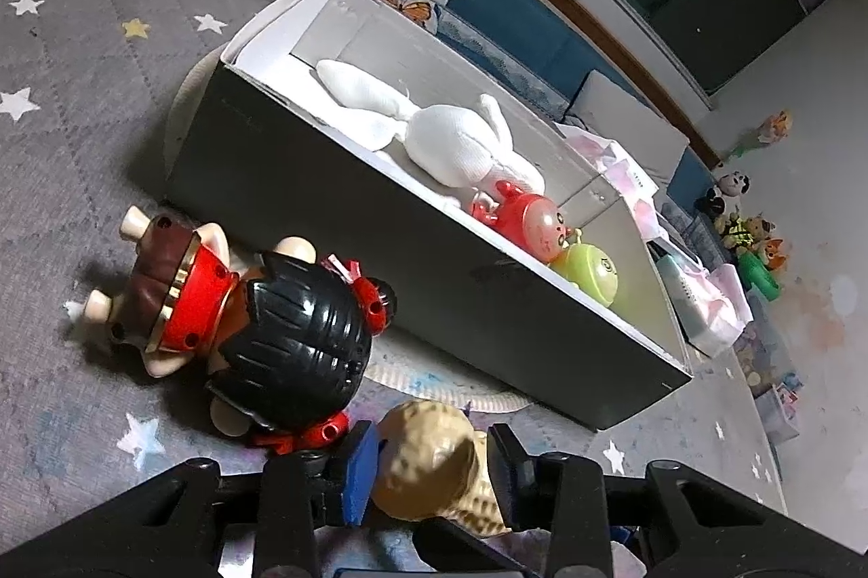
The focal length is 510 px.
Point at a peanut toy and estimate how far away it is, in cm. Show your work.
Pixel: (424, 440)
Edges: (439, 517), (450, 405)
Span in the image = sqrt((450 - 439)**2 + (517 - 405)**2) = 113 px
True span ~ 3.7 cm
Distance from the camera = focal length * true span / span in the image = 510 * 3.7 / 113 = 16.7 cm
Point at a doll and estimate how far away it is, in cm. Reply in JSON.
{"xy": [295, 338], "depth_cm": 14.0}
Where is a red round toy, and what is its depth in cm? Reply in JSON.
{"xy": [525, 223], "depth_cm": 29.4}
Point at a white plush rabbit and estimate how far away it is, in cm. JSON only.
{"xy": [464, 135], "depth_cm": 29.5}
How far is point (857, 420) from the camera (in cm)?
146.5
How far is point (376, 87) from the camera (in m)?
0.31
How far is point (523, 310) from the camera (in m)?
0.22
